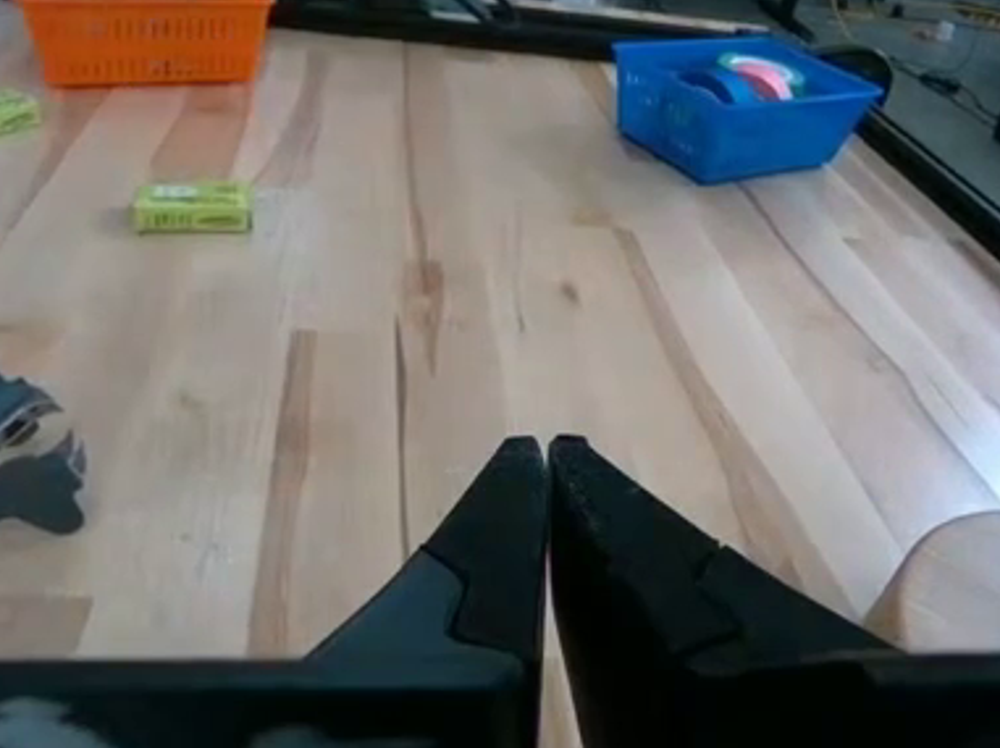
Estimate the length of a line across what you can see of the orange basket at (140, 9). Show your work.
True size ≈ 13.8 cm
Edges: (27, 18), (266, 18)
Apparent size = 266 − 27 = 239 px
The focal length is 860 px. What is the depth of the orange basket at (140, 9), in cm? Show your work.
Depth = focal length × true size / apparent size = 860 × 13.8 / 239 = 49.7 cm
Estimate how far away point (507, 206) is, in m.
0.471
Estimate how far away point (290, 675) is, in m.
0.035
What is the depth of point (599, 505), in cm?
8.5
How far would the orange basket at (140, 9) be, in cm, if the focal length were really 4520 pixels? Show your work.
Depth = focal length × true size / apparent size = 4520 × 13.8 / 239 = 261.0 cm
